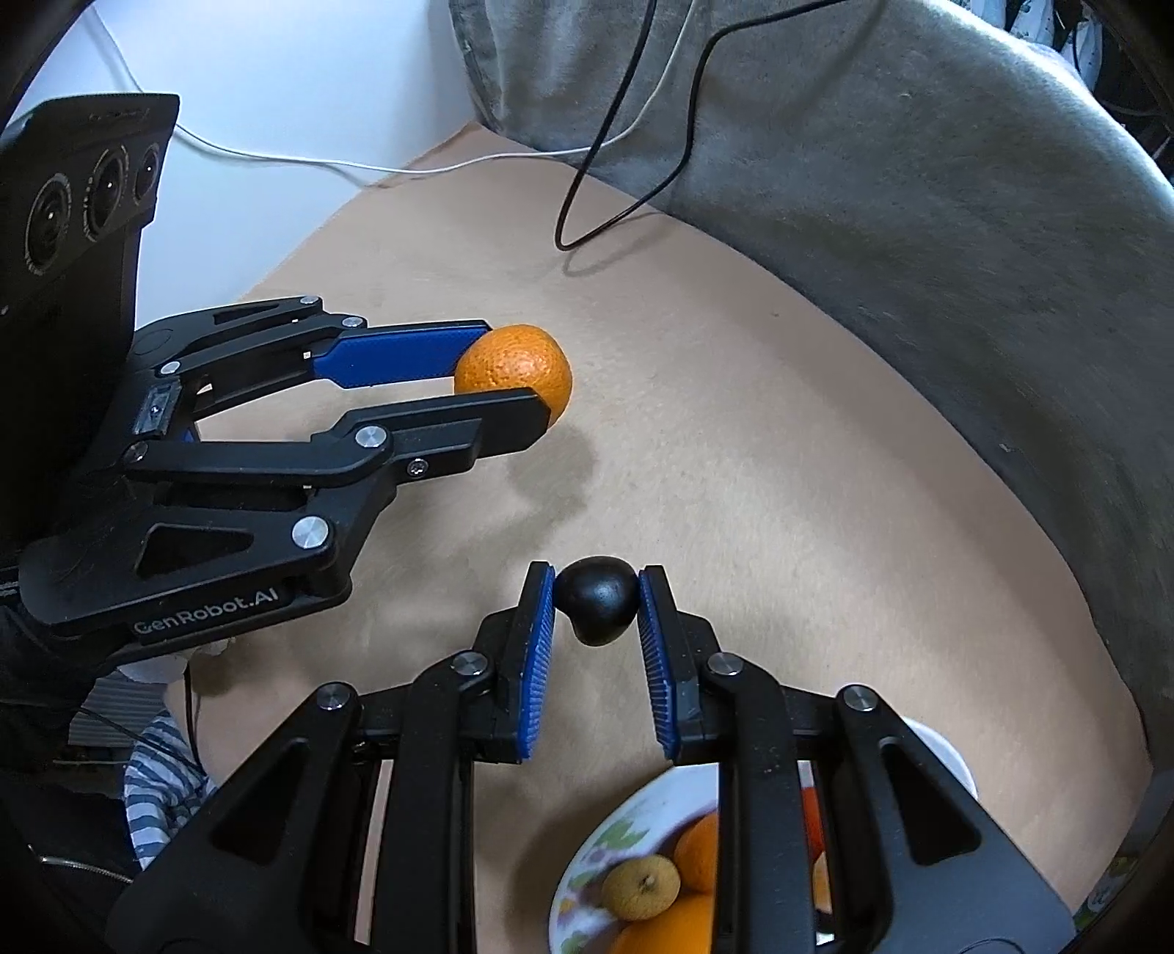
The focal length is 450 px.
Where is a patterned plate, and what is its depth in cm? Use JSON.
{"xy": [587, 851], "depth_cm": 11.2}
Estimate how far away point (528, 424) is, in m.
0.117
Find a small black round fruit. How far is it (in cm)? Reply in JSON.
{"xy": [596, 599], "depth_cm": 10.9}
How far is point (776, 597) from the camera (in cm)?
16.8
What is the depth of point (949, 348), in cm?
16.5
